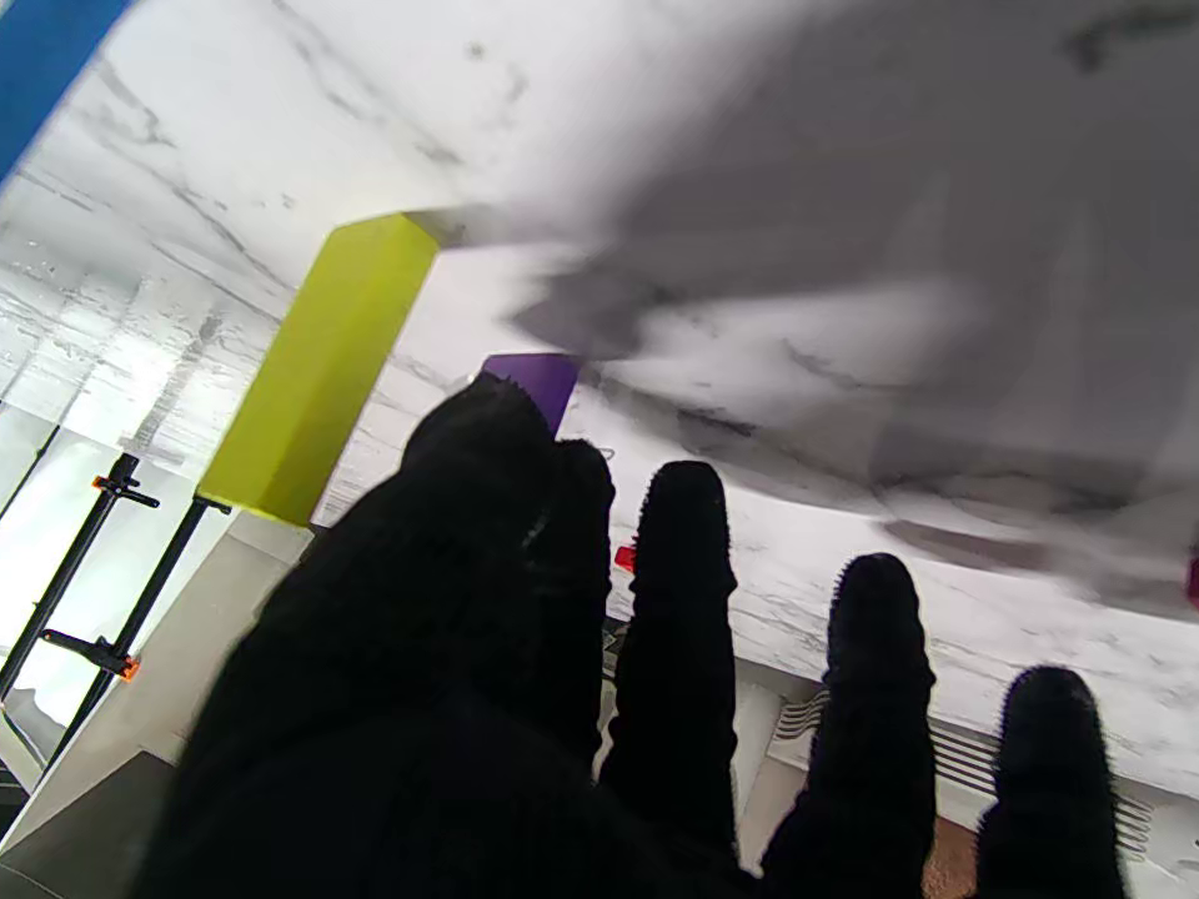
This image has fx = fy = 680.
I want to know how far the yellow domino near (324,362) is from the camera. It's 8.6 cm away.
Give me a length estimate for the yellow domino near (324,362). I'd say 4.3 cm.
